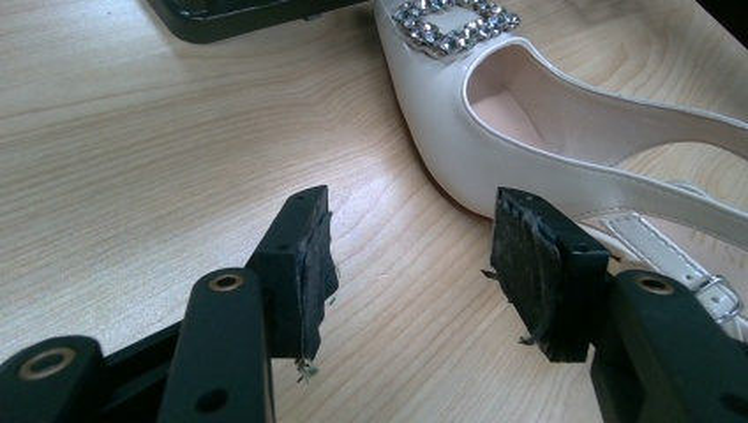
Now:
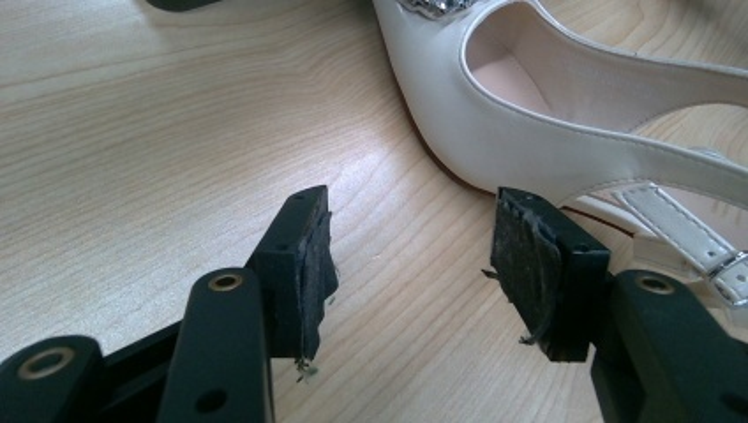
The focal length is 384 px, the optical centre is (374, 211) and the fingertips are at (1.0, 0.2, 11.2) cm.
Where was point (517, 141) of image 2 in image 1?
[513, 171]
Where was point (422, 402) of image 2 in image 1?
[425, 416]
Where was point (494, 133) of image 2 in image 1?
[492, 163]
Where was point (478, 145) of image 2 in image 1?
[478, 173]
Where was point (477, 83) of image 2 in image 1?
[476, 117]
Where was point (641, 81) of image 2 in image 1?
[625, 119]
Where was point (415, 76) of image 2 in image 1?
[419, 109]
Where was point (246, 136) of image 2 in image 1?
[262, 160]
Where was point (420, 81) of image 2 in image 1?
[424, 114]
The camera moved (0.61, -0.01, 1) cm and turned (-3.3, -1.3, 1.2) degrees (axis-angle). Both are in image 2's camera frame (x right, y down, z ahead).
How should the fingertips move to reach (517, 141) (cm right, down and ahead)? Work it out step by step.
In image 1: (513, 171)
Lens distortion: small
With the camera's turn undone = (513, 171) rotated by (3.3, 1.3, -1.2) degrees = (523, 145)
Shift in x = 523 - 517 = 6 px, too small to triangulate
Estimated depth ≈ 13.6 cm
Right of the camera = (x - centre x) * depth / focal length = (517 - 374) * 13.6 / 384 = 5.1 cm
Down from the camera = (y - centre y) * depth / focal length = (141 - 211) * 13.6 / 384 = -2.5 cm
From the fingertips = (right, down, depth) - fingertips = (5.1, -2.5, 13.6) - (1.0, 0.2, 11.2) = (4.1, -2.7, 2.4) cm
Would closing now pinch that exact spot? no
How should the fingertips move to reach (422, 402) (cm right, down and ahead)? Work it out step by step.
In image 1: (425, 416)
Lens distortion: small
With the camera's turn undone = (425, 416) rotated by (3.3, 1.3, -1.2) degrees = (436, 388)
Shift in x = 436 - 422 = 14 px
Pixels from centre = 436 - 374 = 62 px
Depth = (focal length * move right - pixels from centre * move ahead) / shift = (384 * 0.61 - 62 * 1) / 14 = (234.24 - 62) / 14 = 172.24 / 14 = 12.3 cm
Right of the camera = (x - centre x) * depth / focal length = (422 - 374) * 12.3 / 384 = 1.5 cm
Down from the camera = (y - centre y) * depth / focal length = (402 - 211) * 12.3 / 384 = 6.1 cm
From the fingertips = (right, down, depth) - fingertips = (1.5, 6.1, 12.3) - (1.0, 0.2, 11.2) = (0.5, 5.9, 1.1) cm
Would closing now pinch that exact spot? no
